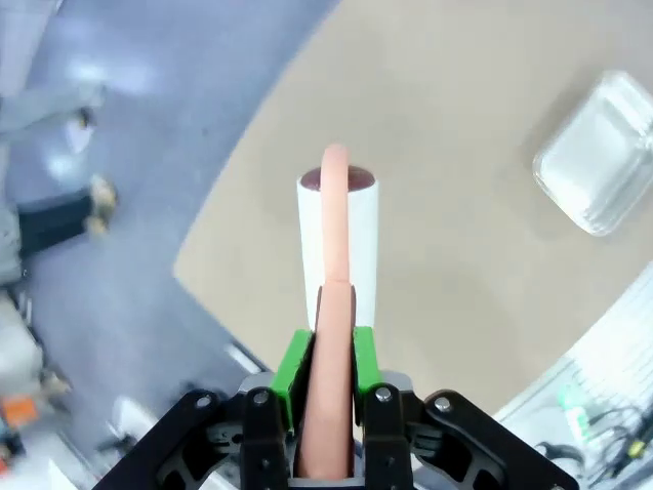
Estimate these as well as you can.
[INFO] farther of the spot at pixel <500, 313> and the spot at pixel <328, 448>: The spot at pixel <500, 313>
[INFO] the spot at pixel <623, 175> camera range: 15 inches
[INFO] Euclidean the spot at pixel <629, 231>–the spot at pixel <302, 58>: 21 inches
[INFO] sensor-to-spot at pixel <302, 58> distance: 20 inches
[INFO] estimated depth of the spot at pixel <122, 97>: 63 inches
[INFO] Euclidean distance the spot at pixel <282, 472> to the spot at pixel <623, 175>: 21 inches
